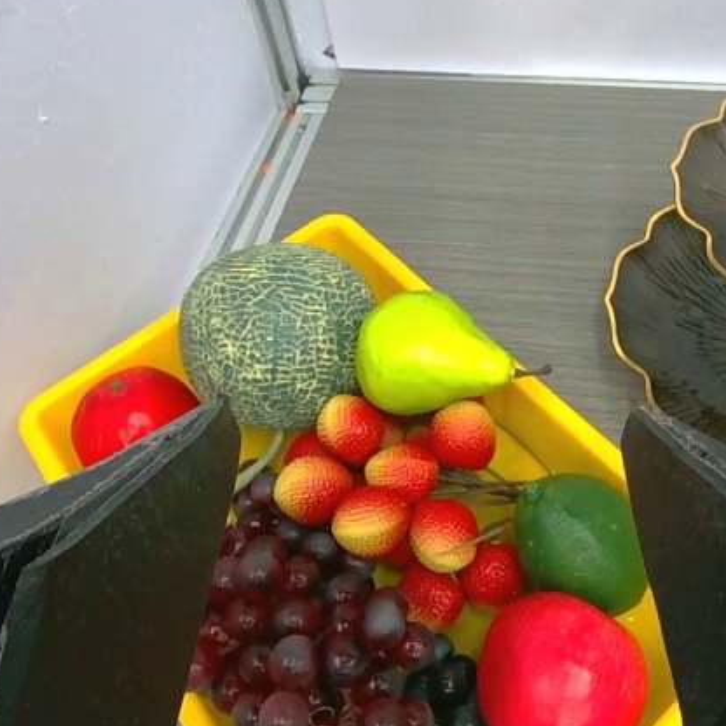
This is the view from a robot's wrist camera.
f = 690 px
teleop check: sideways distance from claw to the fruit crate at (543, 435)?

About 5.9cm to the right, I think.

If the hand keeps moving straight where it points, how far until the fingertips are level with the fruit crate at (543, 435)?

13.3cm or so.

